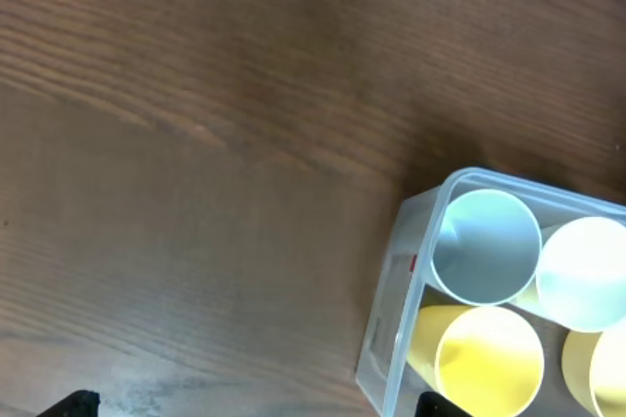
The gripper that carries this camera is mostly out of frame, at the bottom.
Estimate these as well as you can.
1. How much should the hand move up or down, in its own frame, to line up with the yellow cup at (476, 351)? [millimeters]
135 mm down
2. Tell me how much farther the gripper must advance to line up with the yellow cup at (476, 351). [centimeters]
19.3 cm
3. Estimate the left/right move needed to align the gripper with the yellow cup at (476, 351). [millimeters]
163 mm to the right
